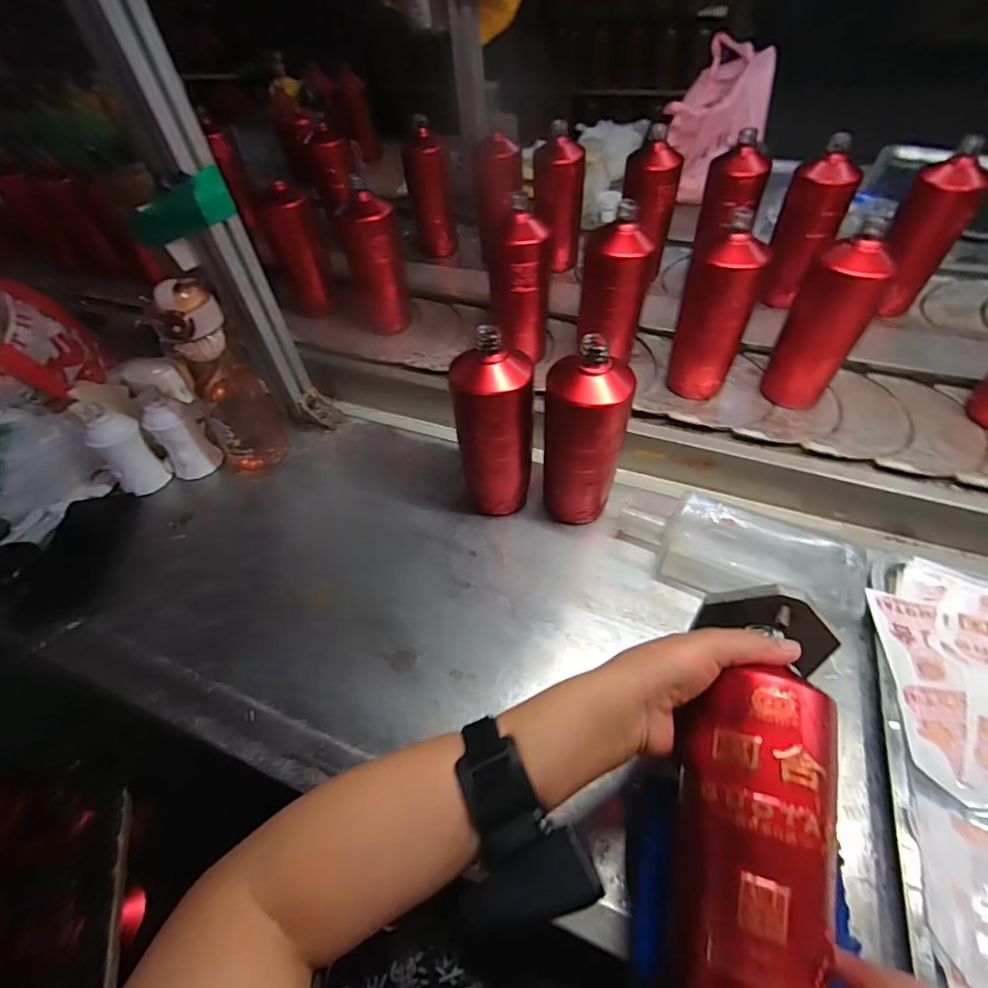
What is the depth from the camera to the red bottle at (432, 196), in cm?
94.0
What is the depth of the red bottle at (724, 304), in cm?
59.2
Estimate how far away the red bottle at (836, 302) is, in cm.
58.2
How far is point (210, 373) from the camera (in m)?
0.555
